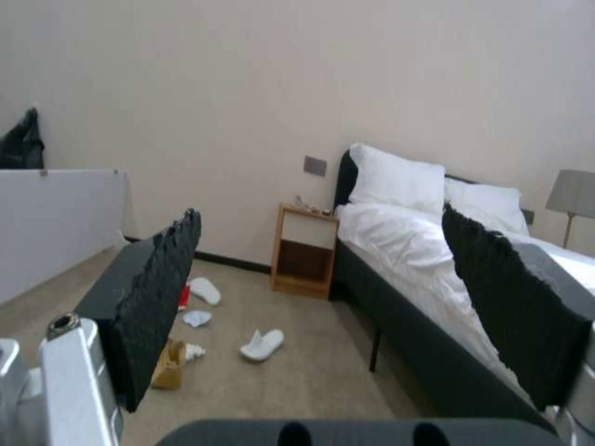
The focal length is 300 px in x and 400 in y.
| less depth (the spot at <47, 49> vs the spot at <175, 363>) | the spot at <175, 363> |
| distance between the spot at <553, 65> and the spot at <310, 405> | 2.85 m |
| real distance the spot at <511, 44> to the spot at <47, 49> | 3.40 m |
